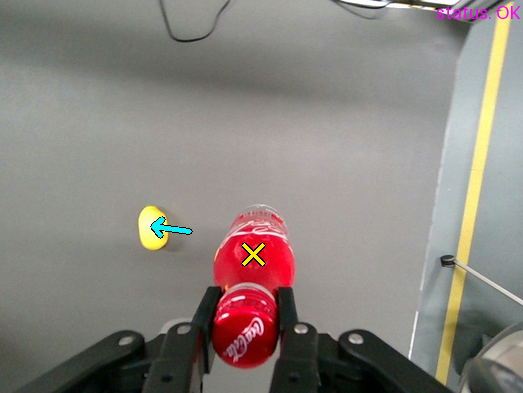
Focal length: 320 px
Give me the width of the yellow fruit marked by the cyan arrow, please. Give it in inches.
2.3 inches
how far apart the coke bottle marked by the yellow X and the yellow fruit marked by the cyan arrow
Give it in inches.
18.3 inches
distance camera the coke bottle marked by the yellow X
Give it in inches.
6.6 inches
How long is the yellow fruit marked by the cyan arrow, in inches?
3.3 inches
